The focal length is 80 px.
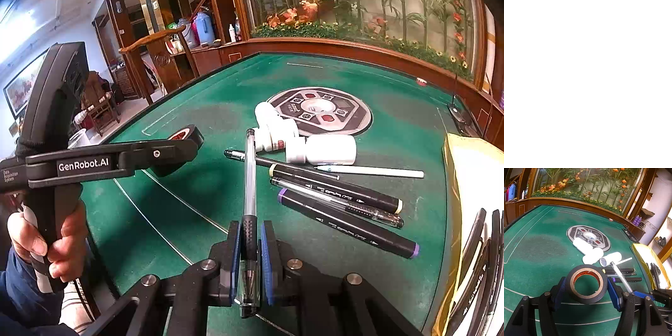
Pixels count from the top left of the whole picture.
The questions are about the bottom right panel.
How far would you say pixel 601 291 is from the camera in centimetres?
9.7

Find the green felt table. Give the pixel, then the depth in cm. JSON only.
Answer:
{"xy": [535, 248], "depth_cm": 20.2}

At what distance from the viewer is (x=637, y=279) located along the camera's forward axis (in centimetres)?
22.8

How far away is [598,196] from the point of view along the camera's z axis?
112.9 centimetres

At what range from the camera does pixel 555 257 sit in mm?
204

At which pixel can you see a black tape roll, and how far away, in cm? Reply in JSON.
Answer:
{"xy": [587, 270], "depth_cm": 11.8}

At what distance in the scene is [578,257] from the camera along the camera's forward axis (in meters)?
0.23

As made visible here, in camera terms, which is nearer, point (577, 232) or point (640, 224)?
point (577, 232)

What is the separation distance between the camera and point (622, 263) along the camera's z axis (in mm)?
281

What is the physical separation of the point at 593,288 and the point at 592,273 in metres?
0.08

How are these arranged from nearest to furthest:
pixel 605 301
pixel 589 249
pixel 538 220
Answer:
pixel 605 301
pixel 589 249
pixel 538 220

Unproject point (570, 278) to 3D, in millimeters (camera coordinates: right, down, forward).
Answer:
(-25, 38, 109)

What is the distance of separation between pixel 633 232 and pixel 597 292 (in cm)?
167.1

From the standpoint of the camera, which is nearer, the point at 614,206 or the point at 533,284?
the point at 533,284

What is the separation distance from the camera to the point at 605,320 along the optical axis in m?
0.12

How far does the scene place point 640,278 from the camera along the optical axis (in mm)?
232

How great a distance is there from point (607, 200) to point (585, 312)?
5.100ft

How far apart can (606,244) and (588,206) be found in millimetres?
1094

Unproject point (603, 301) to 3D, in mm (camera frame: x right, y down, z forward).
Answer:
(37, 114, 157)
